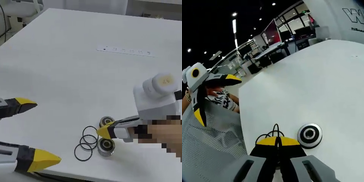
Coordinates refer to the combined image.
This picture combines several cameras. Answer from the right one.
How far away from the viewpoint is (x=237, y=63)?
485.6 centimetres

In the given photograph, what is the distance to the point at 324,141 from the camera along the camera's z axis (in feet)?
0.307

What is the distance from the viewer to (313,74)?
25.4 cm

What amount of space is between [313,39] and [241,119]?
2.253 metres

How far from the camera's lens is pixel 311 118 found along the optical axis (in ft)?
0.464

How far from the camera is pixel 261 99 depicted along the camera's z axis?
279 mm

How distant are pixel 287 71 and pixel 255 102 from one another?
0.686 ft

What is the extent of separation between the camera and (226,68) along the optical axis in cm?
472.7

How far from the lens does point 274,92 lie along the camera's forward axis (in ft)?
0.912

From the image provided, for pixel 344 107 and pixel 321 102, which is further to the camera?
pixel 321 102

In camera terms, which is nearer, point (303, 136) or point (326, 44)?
point (303, 136)

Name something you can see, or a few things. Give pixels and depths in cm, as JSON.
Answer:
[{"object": "wheel", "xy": [309, 134], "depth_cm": 10.2}]

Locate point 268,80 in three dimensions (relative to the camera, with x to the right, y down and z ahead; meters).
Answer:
(-0.023, -0.052, 0.387)

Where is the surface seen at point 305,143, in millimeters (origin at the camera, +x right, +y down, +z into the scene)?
(48, 79, 95)

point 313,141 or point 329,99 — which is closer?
point 313,141

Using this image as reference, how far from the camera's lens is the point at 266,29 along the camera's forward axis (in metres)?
0.676

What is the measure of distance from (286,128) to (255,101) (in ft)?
0.560

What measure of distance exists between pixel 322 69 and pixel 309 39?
202.5 cm
